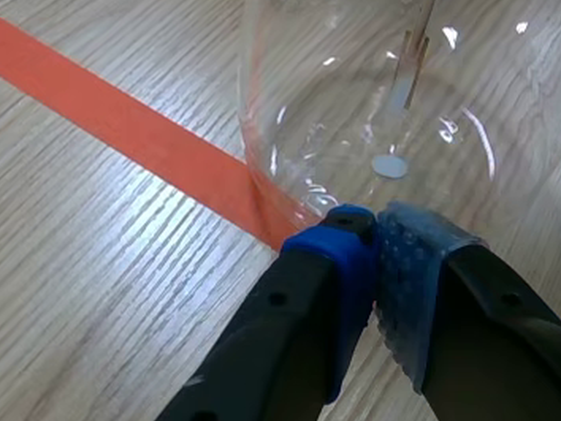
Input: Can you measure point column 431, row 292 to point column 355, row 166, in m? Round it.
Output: 0.11 meters
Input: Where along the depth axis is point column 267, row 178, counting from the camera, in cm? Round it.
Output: 19 centimeters
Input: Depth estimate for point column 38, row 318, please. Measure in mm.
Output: 176 millimeters
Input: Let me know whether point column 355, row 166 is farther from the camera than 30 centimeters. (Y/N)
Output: N
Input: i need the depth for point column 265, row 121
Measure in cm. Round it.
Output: 21 centimeters
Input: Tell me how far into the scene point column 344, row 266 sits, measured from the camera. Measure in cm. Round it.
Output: 10 centimeters
